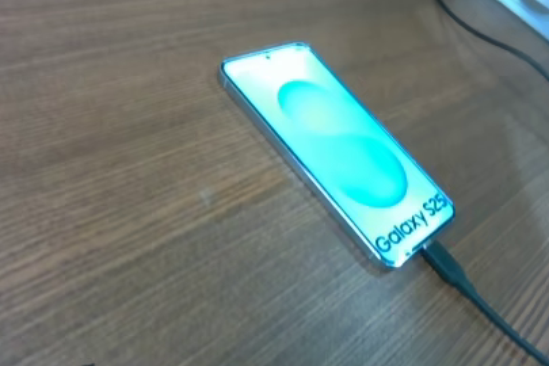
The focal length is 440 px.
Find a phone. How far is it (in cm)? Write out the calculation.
Pixel: (393, 208)
Edge pixels: (251, 53), (423, 243)
Apparent size = sqrt((423 - 251)^2 + (243 - 53)^2) = 256 px
Actual size ≈ 14.6 cm
Distance = focal length * actual size / apparent size = 440 * 14.6 / 256 = 25.1 cm
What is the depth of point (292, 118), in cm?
24.0
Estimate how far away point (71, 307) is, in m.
0.155
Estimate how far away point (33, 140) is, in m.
0.181
